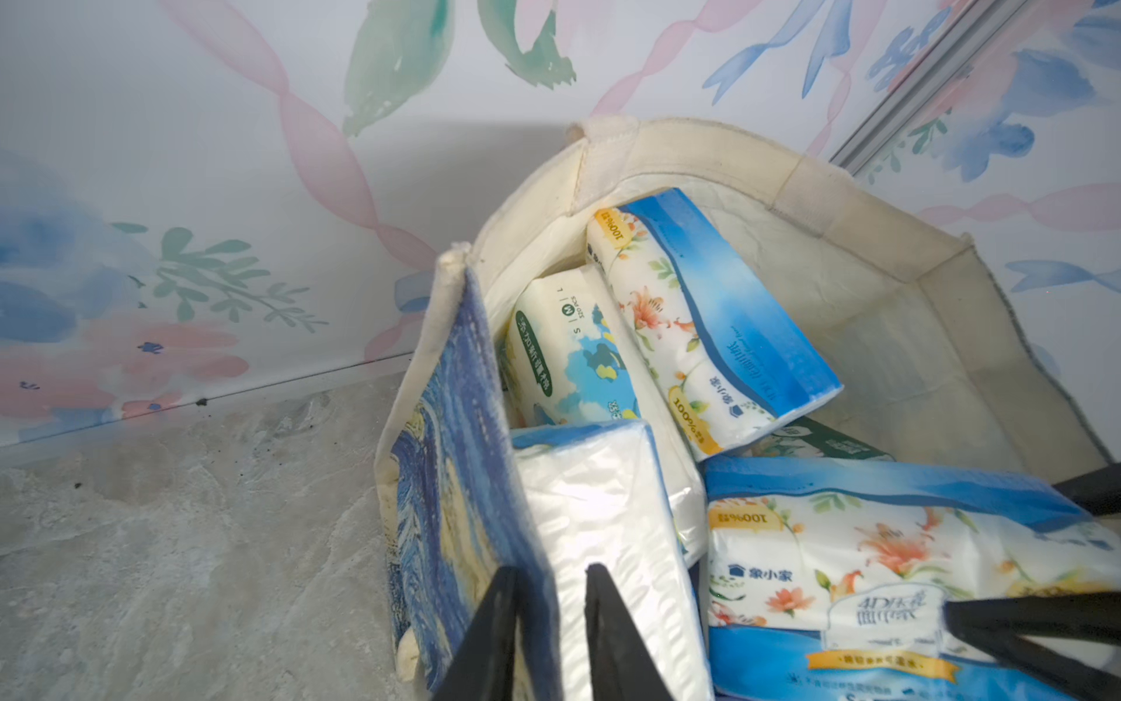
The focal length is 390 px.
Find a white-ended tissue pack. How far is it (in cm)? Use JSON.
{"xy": [737, 368], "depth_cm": 17.7}
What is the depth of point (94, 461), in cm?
28.3
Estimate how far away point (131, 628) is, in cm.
24.7
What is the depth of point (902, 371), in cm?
26.2
